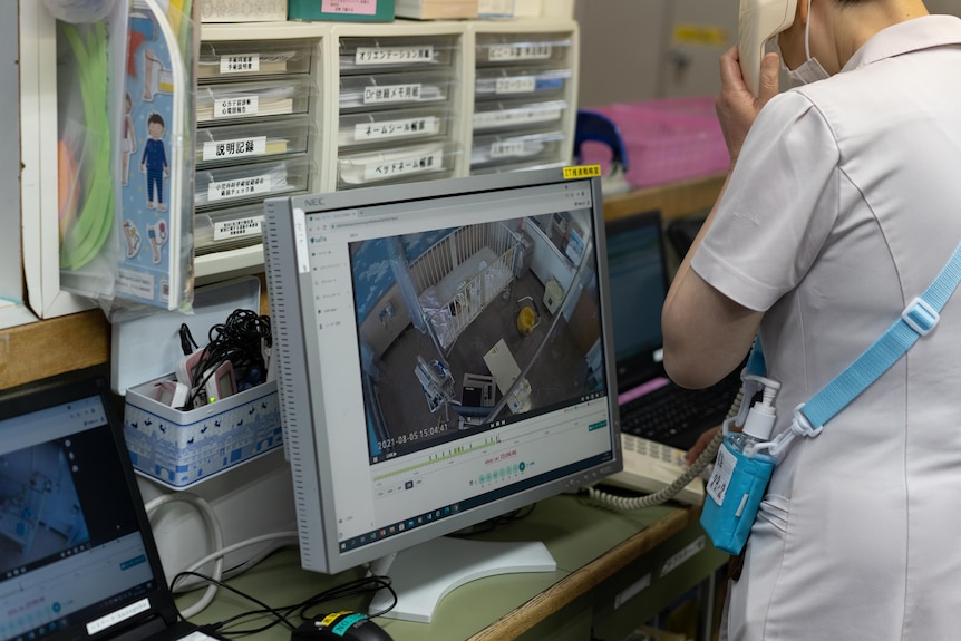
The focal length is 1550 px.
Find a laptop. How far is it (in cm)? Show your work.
Location: (647, 340)
Edge pixels: (622, 217), (678, 447)
Apparent size = √((678 - 622)² + (447 - 217)²) = 237 px
Physical size ≈ 31.5 cm
Distance from the camera = focal length × physical size / apparent size = 1550 × 31.5 / 237 = 206.0 cm
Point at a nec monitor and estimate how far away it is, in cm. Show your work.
Location: (437, 356)
Edge pixels: (330, 570), (531, 172)
Apparent size = √((531 - 330)² + (570 - 172)²) = 446 px
Physical size ≈ 40.2 cm
Distance from the camera = focal length × physical size / apparent size = 1550 × 40.2 / 446 = 139.7 cm
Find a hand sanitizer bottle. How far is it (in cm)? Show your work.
Location: (740, 476)
Edge pixels: (718, 547), (769, 380)
Apparent size = √((769 - 718)² + (547 - 380)²) = 175 px
Physical size ≈ 15.3 cm
Distance from the camera = focal length × physical size / apparent size = 1550 × 15.3 / 175 = 135.5 cm
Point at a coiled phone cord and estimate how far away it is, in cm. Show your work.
Location: (677, 483)
Edge pixels: (615, 508), (743, 399)
Apparent size = √((743 - 615)² + (508 - 399)²) = 168 px
Physical size ≈ 17.3 cm
Distance from the camera = focal length × physical size / apparent size = 1550 × 17.3 / 168 = 159.6 cm
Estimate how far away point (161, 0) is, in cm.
127.7
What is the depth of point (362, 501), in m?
1.346
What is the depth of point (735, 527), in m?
1.359
